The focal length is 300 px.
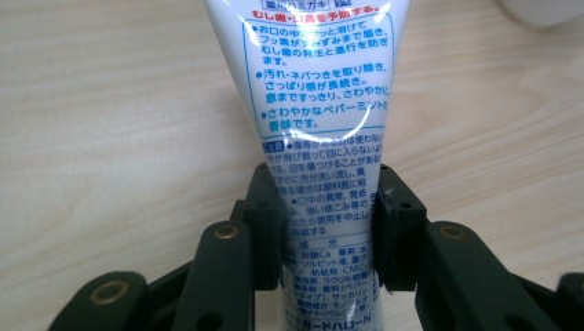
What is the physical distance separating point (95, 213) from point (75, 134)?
0.118 ft

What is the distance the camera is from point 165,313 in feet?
0.203

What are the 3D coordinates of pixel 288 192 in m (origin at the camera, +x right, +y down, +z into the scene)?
(-0.001, 0.007, 0.083)

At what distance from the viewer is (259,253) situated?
0.078m

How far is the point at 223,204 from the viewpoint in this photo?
0.145 m

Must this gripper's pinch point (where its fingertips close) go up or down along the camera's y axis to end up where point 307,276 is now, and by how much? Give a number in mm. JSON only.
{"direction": "down", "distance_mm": 24}

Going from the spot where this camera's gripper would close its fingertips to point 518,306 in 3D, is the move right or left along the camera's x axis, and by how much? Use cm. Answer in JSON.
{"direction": "right", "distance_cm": 2.9}

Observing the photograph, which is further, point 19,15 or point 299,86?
point 19,15

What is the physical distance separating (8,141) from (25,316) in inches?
2.93

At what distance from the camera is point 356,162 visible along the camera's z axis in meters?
0.081

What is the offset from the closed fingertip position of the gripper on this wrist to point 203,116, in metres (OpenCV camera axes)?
(-0.052, -0.031, 0.030)

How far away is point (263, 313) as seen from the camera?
0.478 ft

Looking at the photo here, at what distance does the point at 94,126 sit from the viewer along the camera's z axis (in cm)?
13.3

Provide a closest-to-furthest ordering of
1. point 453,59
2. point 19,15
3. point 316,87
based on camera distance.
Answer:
point 316,87 → point 19,15 → point 453,59

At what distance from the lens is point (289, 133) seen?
0.080 meters

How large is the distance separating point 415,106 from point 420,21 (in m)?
0.049

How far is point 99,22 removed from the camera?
135 mm

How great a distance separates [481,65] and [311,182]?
0.158m

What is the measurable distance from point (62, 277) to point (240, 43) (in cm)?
12.9

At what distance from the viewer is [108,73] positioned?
5.32 inches

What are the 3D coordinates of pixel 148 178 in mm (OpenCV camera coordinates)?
(-67, 6, 138)

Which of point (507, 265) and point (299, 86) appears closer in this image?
point (299, 86)

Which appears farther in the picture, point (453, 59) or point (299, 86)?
point (453, 59)

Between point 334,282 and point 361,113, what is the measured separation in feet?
0.155

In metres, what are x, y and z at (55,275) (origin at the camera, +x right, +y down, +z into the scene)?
(-0.103, 0.047, 0.129)

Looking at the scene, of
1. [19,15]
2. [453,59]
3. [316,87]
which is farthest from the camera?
[453,59]

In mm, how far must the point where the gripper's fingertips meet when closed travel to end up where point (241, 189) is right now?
48
